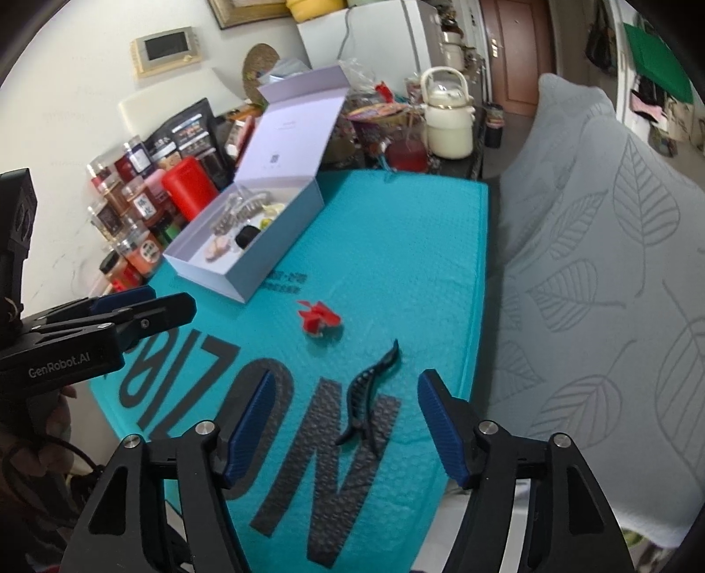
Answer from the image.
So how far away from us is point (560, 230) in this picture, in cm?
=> I'd say 28 centimetres.
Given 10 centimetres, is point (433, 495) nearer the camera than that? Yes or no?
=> no
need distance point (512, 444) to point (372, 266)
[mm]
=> Looks like 292 millimetres.
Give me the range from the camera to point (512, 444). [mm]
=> Point (512, 444) sits about 62 millimetres away.
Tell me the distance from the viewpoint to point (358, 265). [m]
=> Point (358, 265) sits about 0.35 metres away.
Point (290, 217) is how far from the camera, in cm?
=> That's 39 centimetres.
